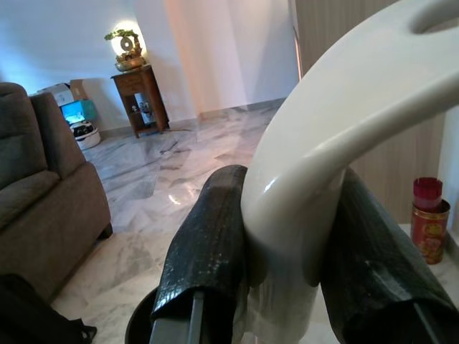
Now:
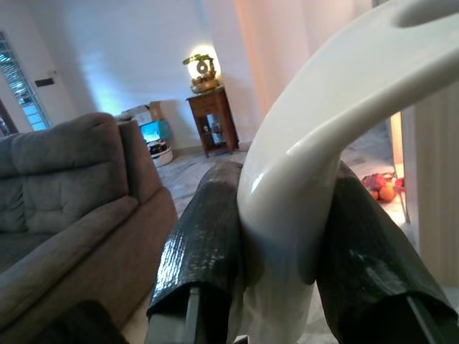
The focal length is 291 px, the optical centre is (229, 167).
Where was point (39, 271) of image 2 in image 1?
out of view
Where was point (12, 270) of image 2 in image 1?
out of view
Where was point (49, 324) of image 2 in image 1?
out of view
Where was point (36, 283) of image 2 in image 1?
out of view
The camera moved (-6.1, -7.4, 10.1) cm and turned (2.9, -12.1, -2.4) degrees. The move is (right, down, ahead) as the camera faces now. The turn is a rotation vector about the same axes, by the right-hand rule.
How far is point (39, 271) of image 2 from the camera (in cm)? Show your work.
Match in image 1: out of view, so can't triangulate
Estimated depth ≈ 89.3 cm
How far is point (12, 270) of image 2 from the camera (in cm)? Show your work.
Match in image 1: out of view, so can't triangulate
Estimated depth ≈ 92.6 cm
